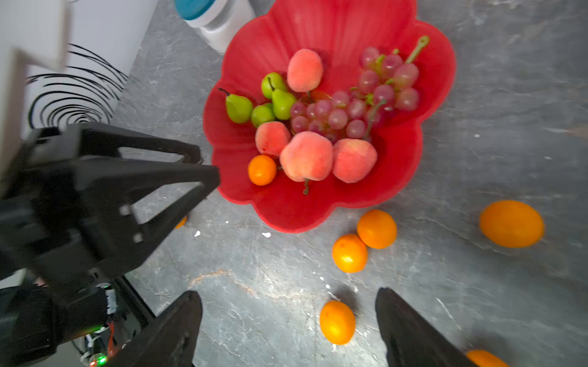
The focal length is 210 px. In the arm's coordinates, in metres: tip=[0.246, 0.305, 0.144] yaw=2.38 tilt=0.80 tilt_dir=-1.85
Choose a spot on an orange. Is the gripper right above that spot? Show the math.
Orange: at (511, 223)
Where the gripper would land: (336, 265)
Gap right in the image ≈ 0.125 m
Gap up in the image ≈ 0.032 m
Image right, in the arm's axes = (cos(yaw), sin(yaw)) = (cos(2.38), sin(2.38)) = (-0.724, 0.690)
Image up, in the arm's axes = (-sin(yaw), cos(yaw)) = (-0.690, -0.724)
Move = gap right × image right + gap up × image up = 0.125 × (-0.724, 0.690) + 0.032 × (-0.690, -0.724) = (-0.113, 0.063) m
Goal = tip + move = (0.246, 0.305) + (-0.113, 0.063) = (0.133, 0.368) m
Length of the move = √((-0.113)² + 0.063²) = 0.129 m
Lined up (within 0.02 m)? 0.129 ≥ 0.02, so no
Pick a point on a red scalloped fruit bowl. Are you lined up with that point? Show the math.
Red scalloped fruit bowl: at (333, 27)
Where the gripper would land: (336, 265)
Gap right in the image ≈ 0.014 m
Gap up in the image ≈ 0.241 m
Image right, in the arm's axes = (cos(yaw), sin(yaw)) = (cos(2.38), sin(2.38)) = (-0.724, 0.690)
Image up, in the arm's axes = (-sin(yaw), cos(yaw)) = (-0.690, -0.724)
Move = gap right × image right + gap up × image up = 0.014 × (-0.724, 0.690) + 0.241 × (-0.690, -0.724) = (-0.176, -0.165) m
Goal = tip + move = (0.246, 0.305) + (-0.176, -0.165) = (0.070, 0.140) m
Length of the move = √((-0.176)² + (-0.165)²) = 0.241 m
Lined up (within 0.02 m)? 0.241 ≥ 0.02, so no
